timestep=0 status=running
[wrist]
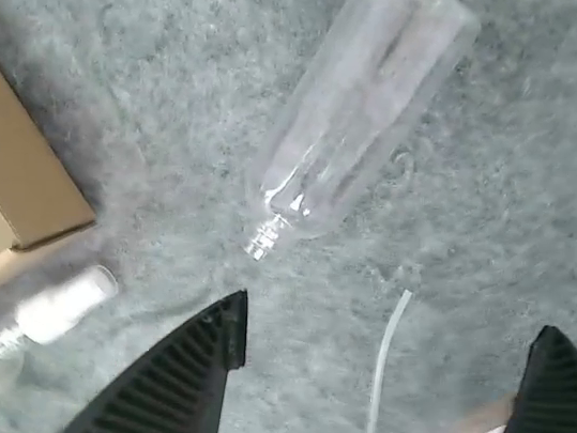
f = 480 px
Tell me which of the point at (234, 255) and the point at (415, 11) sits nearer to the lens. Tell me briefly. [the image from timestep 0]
Looks like the point at (415, 11).

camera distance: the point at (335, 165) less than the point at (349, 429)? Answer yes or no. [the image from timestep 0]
yes

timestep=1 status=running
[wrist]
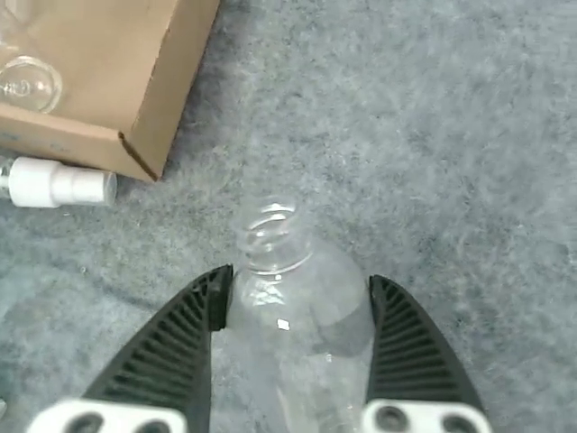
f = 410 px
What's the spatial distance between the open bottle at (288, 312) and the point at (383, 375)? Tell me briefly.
0.042 meters

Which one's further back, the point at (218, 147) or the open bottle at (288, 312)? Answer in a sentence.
My answer is the point at (218, 147).

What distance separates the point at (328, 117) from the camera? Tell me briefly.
Depth: 0.215 meters.

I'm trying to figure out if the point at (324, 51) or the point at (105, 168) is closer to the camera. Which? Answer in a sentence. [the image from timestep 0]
The nearer one is the point at (324, 51).

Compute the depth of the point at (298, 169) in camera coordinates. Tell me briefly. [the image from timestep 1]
Roughly 0.209 meters from the viewpoint.

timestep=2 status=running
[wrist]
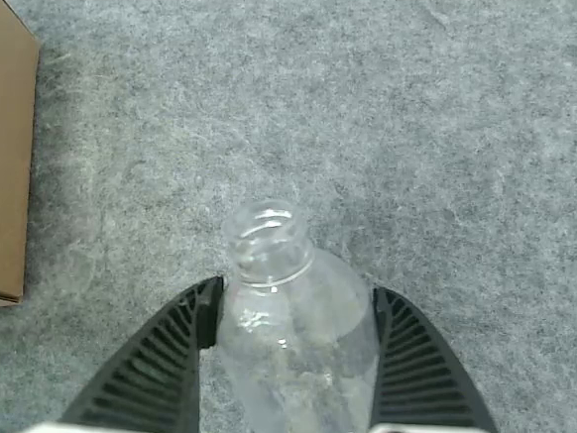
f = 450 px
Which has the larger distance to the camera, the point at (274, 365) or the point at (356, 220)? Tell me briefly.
Probably the point at (356, 220).

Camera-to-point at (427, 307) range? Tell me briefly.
Somewhere near 0.200 meters.

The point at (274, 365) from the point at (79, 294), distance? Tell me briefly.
~0.126 meters

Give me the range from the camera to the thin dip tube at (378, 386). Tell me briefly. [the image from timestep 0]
About 0.220 meters from the camera.

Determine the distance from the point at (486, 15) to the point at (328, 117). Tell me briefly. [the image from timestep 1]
0.111 meters or so.

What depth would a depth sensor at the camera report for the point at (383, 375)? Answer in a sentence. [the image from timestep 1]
I'd say 0.090 meters.

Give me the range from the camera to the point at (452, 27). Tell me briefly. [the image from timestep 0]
Depth: 0.178 meters.

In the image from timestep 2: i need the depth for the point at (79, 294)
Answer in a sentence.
That's 0.213 meters.

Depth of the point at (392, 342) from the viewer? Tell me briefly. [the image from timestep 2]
About 0.107 meters from the camera.

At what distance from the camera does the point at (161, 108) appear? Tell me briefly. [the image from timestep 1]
0.177 meters from the camera.

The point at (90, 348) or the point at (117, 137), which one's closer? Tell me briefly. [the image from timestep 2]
The point at (90, 348), it seems.

